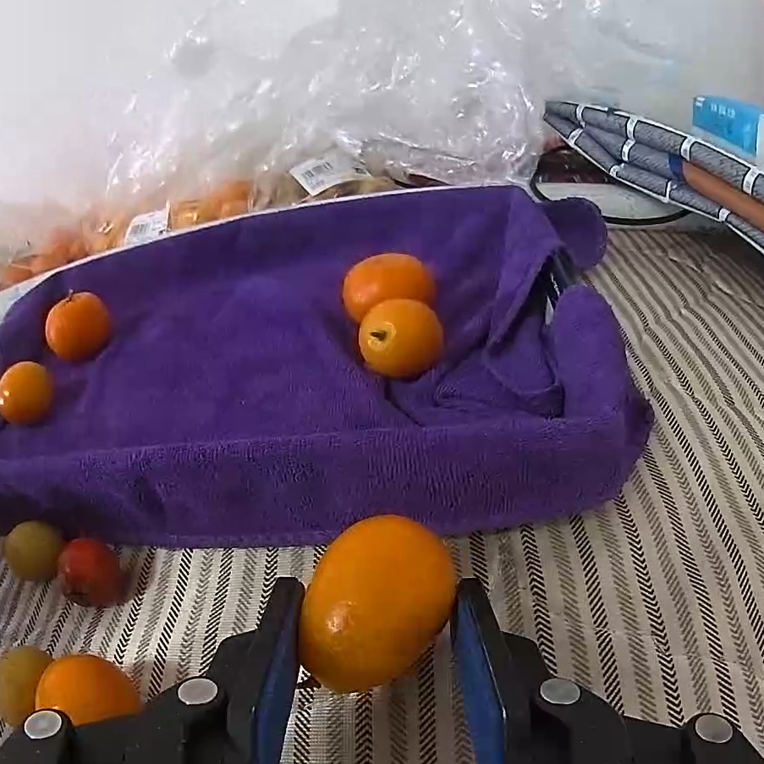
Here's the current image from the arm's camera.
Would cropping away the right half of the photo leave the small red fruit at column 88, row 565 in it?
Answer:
yes
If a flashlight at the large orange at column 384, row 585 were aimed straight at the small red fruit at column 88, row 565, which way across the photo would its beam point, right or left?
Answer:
left
